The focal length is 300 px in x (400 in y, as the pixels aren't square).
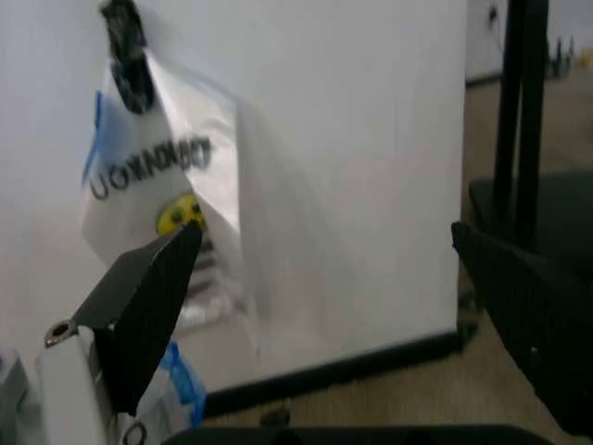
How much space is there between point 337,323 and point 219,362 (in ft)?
0.833

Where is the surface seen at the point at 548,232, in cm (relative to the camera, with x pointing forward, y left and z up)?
(79.8, -68.7, -1.6)

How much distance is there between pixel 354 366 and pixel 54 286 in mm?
601

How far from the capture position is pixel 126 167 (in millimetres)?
466

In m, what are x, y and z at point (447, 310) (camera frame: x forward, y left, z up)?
(0.625, -0.325, -0.134)

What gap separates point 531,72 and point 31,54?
1.032 metres

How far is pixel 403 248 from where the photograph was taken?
574 millimetres

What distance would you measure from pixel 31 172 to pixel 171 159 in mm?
232

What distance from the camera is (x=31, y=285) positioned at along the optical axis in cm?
55.1

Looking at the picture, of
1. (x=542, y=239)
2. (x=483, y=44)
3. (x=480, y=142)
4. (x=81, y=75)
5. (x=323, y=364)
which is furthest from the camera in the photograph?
(x=483, y=44)

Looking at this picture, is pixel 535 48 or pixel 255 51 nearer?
pixel 255 51

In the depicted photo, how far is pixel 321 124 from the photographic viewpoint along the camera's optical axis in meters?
0.496

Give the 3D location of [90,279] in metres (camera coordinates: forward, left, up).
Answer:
(0.552, 0.374, -0.076)

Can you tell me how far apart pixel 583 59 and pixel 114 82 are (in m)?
3.164

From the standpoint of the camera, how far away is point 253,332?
1.581 ft

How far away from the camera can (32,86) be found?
45.4 centimetres

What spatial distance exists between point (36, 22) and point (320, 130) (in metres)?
0.431

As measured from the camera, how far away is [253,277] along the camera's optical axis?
57.1 centimetres

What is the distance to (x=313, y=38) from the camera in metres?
0.458

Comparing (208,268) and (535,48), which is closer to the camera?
(208,268)

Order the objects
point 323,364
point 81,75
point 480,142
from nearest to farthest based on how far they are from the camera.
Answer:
point 81,75
point 323,364
point 480,142

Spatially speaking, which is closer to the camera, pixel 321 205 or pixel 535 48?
pixel 321 205

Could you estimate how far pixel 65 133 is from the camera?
47.6 centimetres
